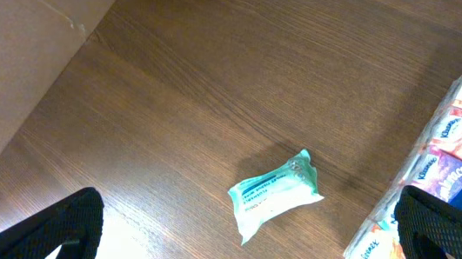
### Side offset from my fingertips to the teal wipes packet? (in mm) A rough figure will do.
13 millimetres to the right

### Ignoring left-right and up-down, how far ahead of the fingers along the gripper's pointing direction is the teal wipes packet? (in mm) A rough figure will do.
roughly 190 millimetres

